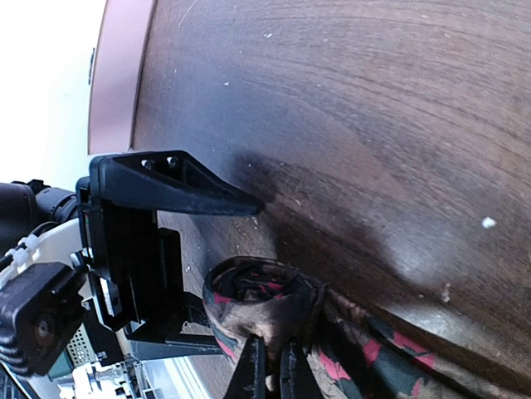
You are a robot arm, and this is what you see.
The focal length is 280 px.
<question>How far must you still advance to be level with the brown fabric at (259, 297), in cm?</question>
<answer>1.4cm</answer>
